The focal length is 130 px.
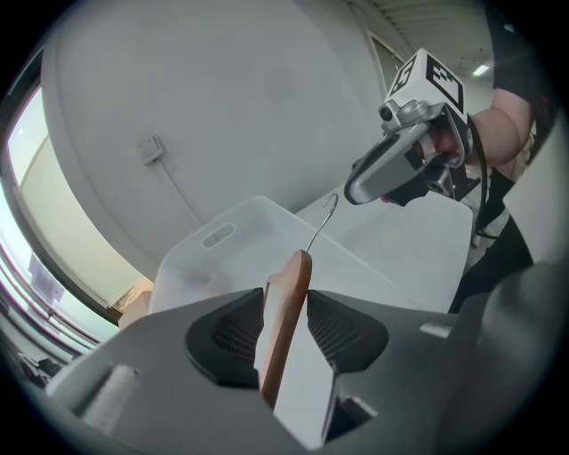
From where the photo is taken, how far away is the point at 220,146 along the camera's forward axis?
0.46 m

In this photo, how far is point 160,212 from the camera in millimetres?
424

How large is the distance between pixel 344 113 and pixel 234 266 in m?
1.09

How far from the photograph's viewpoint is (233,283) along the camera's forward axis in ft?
1.21

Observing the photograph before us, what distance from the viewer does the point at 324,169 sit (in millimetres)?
795

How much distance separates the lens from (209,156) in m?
0.46

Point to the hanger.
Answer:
(286, 330)

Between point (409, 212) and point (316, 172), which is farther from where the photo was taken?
point (316, 172)

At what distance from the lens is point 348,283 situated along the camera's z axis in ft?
1.03

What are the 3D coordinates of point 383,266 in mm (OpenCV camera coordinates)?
(264, 107, 307)

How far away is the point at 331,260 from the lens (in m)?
0.38

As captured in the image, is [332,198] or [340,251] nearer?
[340,251]

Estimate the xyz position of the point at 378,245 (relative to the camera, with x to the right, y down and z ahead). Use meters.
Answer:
(0.281, 0.058, 0.357)

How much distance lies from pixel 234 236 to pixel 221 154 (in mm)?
384

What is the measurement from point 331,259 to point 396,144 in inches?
13.44

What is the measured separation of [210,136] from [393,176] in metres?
0.59

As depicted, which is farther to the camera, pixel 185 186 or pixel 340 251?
pixel 185 186

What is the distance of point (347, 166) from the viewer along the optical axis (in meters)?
0.90
